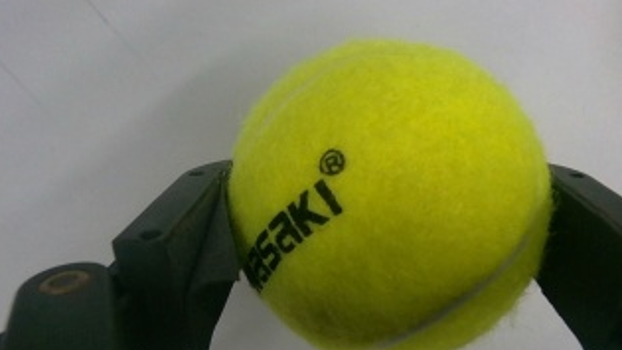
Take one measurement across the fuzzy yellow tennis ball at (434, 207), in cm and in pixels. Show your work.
Real span ≈ 6.8 cm
Edges: (232, 180), (547, 222)
Apparent span = √((547 − 232)² + (222 − 180)²) = 318 px
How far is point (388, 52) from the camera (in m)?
0.084
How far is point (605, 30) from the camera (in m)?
0.165
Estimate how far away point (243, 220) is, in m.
0.091
